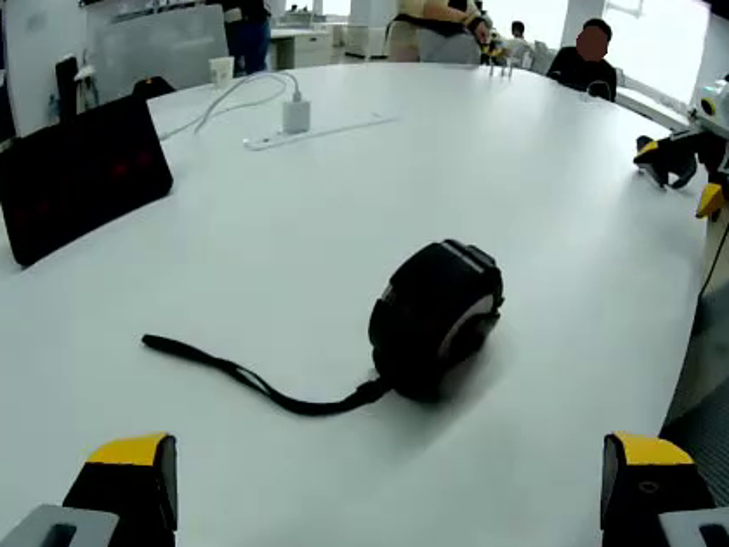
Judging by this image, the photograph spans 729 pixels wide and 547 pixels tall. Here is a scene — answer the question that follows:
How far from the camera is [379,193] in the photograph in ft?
1.413

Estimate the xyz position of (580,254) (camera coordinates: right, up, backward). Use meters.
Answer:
(0.239, 0.021, -0.359)

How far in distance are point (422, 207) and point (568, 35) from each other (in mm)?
5453

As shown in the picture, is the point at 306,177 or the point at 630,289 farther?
the point at 306,177

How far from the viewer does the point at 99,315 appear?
26.1cm

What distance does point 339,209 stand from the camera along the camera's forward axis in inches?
15.71

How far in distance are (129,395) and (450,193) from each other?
402 mm

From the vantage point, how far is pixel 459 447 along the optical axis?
198mm

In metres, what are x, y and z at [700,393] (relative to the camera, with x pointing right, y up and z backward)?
(0.313, -0.116, -0.224)

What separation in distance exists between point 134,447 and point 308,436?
0.129m

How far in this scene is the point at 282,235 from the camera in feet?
1.169

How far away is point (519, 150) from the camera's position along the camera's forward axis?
0.601 meters

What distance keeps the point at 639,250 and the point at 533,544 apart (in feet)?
1.273

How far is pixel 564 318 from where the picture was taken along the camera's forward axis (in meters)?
0.286

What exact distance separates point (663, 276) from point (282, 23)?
5868mm

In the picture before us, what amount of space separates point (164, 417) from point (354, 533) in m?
0.137

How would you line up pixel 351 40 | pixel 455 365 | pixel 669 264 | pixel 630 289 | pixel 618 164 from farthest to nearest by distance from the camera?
pixel 351 40
pixel 618 164
pixel 669 264
pixel 630 289
pixel 455 365

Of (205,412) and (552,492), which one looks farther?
(205,412)

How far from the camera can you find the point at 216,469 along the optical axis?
179 millimetres

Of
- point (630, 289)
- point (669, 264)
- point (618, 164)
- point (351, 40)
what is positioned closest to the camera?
point (630, 289)

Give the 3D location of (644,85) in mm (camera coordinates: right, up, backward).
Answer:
(3517, 2437, -3233)

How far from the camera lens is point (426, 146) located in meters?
0.563

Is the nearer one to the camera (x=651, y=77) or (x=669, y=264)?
(x=669, y=264)
